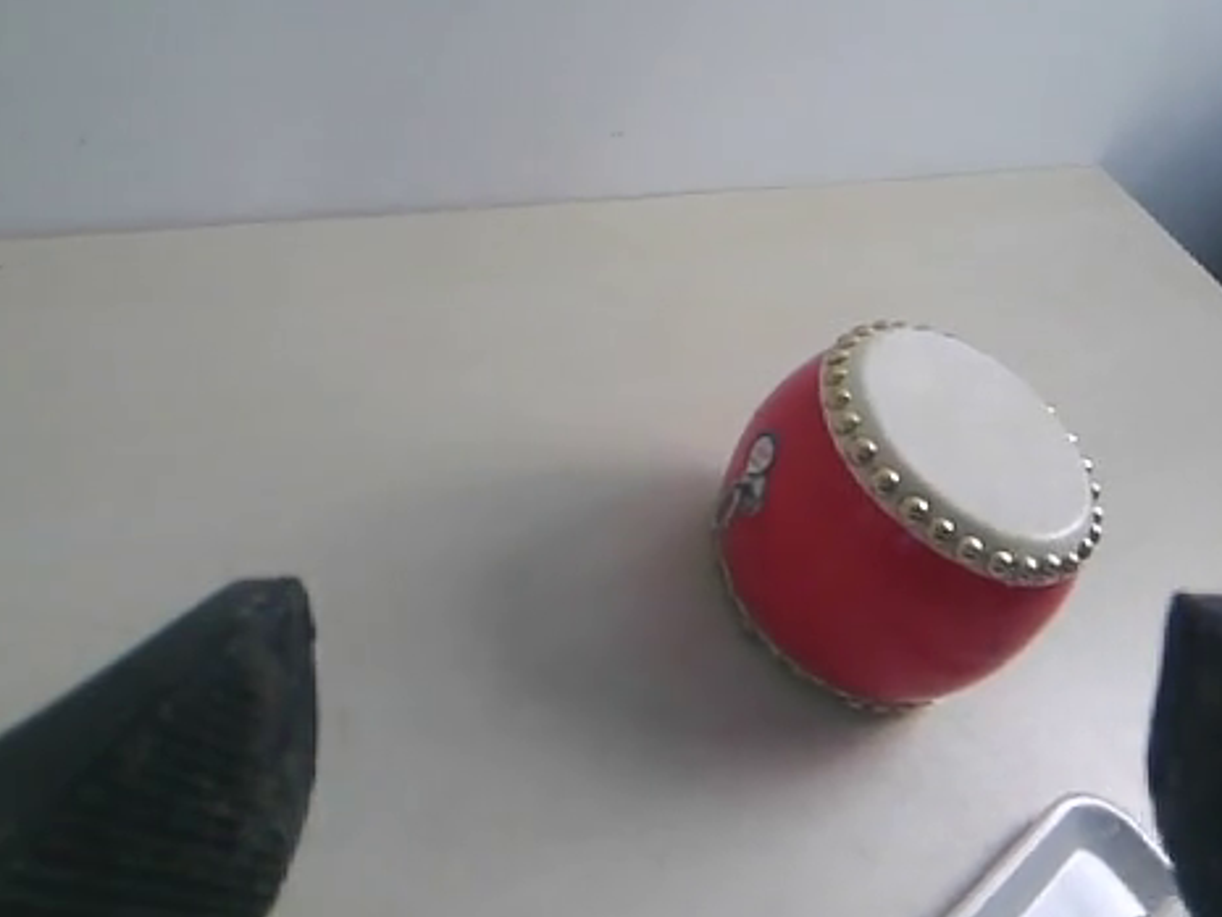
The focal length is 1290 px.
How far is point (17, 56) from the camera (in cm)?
41.3
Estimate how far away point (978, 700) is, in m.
0.54
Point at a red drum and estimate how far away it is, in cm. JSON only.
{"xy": [910, 516], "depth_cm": 43.7}
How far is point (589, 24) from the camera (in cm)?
55.6
